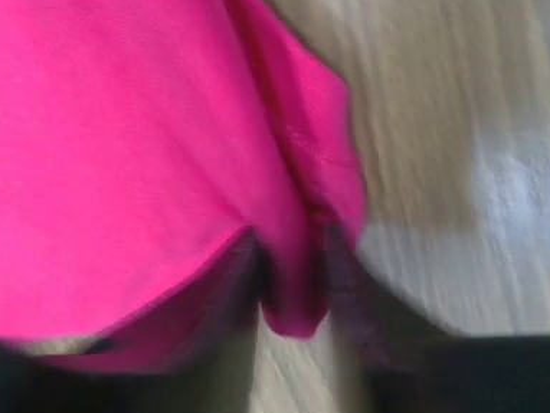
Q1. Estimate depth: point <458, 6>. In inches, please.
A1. 5 inches.

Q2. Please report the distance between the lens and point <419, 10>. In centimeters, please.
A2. 13 centimeters.

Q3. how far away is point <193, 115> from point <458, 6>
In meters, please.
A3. 0.07 meters.

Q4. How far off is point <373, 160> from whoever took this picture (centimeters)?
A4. 15 centimeters.

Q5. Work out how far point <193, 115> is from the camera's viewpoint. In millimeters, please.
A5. 141 millimeters.

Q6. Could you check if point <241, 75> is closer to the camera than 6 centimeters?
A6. No.

